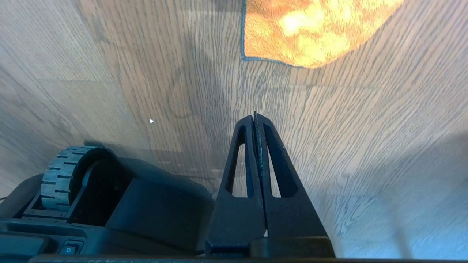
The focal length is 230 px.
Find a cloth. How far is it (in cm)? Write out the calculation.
Position in the image: (311, 33)
Edges: (244, 34), (373, 34)
Size in the image = 373 − 244 = 129 px
Actual size ≈ 14.0 cm
Distance = focal length × actual size / size in the image = 230 × 14.0 / 129 = 25.0 cm
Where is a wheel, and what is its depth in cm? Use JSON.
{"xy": [60, 179], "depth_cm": 38.7}
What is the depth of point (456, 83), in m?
0.30
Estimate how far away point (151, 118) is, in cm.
40.1
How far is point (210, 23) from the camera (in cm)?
26.9
